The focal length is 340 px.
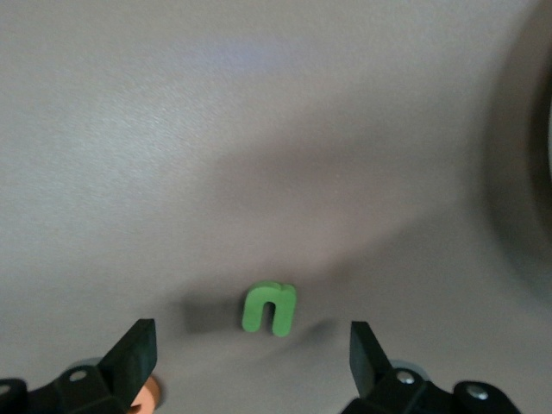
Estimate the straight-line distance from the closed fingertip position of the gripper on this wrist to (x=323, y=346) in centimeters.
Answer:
3.5

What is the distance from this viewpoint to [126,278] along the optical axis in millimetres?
163

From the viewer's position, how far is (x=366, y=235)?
0.516 ft

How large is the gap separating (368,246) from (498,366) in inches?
3.72

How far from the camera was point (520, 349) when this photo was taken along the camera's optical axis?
6.56 inches

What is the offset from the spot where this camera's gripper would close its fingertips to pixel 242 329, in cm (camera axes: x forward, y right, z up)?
(0.3, -0.7, -0.1)

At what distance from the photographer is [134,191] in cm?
15.5

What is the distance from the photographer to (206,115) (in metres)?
0.149

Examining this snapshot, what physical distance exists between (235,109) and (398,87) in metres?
0.072

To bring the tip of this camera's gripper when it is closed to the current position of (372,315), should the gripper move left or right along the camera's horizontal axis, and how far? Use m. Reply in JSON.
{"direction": "right", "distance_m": 0.057}

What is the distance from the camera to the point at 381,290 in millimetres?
162

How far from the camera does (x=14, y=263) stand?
162 mm

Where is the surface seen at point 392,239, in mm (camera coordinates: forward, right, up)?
(158, 54, -15)

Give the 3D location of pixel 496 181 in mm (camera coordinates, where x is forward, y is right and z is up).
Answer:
(151, 100, 12)

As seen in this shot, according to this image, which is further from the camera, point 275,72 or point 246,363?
point 246,363

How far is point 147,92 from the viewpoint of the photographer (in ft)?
0.484

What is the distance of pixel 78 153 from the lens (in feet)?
0.501

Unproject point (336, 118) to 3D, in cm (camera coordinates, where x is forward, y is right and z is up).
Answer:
(14.8, 2.6, 4.0)

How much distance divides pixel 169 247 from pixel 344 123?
100 mm

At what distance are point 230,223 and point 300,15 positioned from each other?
0.096 meters

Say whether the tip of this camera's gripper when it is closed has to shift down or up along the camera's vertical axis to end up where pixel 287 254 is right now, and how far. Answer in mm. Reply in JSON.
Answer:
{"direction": "up", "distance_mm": 38}

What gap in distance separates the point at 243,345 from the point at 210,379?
0.027 metres
